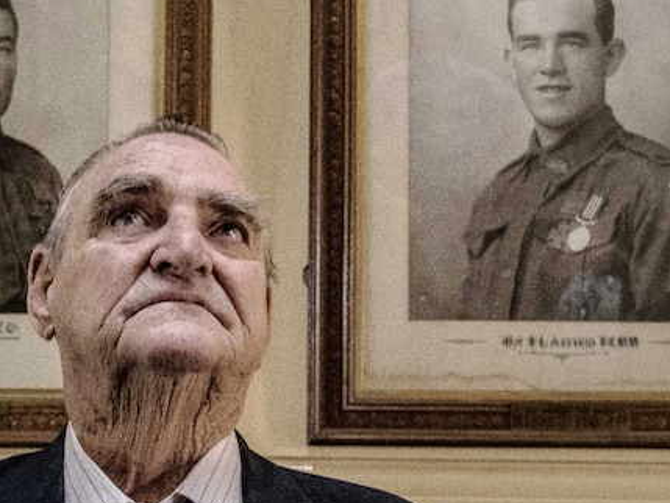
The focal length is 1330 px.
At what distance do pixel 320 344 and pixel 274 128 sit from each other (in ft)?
1.06

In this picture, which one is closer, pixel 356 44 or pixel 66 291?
pixel 66 291

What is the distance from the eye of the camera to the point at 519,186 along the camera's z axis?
1.91m

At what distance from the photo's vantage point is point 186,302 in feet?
4.63

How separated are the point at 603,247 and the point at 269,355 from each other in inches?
19.4

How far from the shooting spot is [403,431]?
1864 millimetres

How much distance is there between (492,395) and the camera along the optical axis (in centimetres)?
188

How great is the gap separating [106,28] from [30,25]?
113 millimetres

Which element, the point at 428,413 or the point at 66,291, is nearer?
the point at 66,291

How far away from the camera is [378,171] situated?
1.91m

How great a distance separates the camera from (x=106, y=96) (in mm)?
1919

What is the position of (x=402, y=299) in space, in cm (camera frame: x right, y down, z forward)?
(9, 7, 189)

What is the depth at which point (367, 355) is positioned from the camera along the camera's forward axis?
1884 millimetres

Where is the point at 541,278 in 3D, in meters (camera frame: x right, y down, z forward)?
(0.29, 0.04, 1.90)

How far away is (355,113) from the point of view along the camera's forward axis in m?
1.91

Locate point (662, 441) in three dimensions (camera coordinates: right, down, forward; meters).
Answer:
(0.45, 0.26, 1.87)

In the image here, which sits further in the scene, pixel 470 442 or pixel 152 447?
pixel 470 442

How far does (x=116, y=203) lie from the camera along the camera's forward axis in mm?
1476

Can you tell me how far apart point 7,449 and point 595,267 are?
872 millimetres

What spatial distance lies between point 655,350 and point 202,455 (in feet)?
2.38

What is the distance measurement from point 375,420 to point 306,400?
0.10 meters
